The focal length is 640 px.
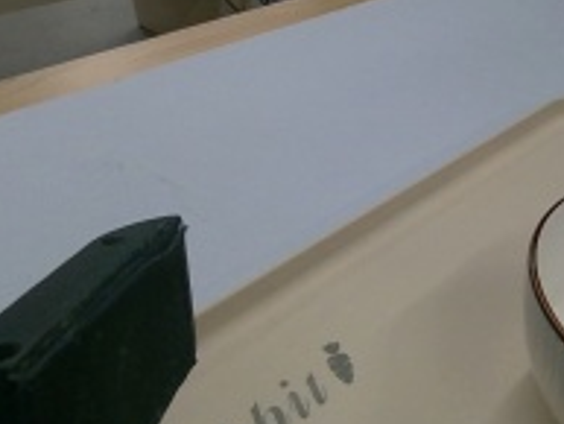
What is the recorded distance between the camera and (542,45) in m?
0.45

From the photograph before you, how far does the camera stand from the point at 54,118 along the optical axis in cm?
40.1

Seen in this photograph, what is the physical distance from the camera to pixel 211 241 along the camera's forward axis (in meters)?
0.30

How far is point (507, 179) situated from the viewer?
0.32m

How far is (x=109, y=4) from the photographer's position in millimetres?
2129

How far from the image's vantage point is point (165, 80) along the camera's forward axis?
1.431 ft

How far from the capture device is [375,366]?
0.23 meters

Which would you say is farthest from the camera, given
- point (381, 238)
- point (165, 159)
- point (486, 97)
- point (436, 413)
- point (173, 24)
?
point (173, 24)

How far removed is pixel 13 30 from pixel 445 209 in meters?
1.94

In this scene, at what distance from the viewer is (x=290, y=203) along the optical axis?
1.039 feet

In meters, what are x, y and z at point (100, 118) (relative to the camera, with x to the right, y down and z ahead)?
(-0.103, -0.055, 0.398)

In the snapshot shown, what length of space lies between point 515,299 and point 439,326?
0.04m

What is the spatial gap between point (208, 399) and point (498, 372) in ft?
0.34

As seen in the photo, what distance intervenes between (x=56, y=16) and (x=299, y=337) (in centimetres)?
203.5

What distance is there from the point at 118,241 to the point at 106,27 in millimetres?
2024

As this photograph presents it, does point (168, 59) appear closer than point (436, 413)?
No

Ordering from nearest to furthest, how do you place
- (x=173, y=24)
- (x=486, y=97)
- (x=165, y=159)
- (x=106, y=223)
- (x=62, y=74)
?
(x=106, y=223) → (x=165, y=159) → (x=486, y=97) → (x=62, y=74) → (x=173, y=24)

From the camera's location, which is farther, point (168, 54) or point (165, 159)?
point (168, 54)

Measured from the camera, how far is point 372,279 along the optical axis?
0.27m

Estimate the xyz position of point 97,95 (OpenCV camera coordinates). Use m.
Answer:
(-0.111, -0.073, 0.421)

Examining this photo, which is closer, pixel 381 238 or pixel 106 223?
pixel 381 238

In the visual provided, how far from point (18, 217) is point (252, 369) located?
0.499ft

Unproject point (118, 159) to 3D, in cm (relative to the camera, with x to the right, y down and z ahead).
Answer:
(-8.4, -2.8, 36.0)
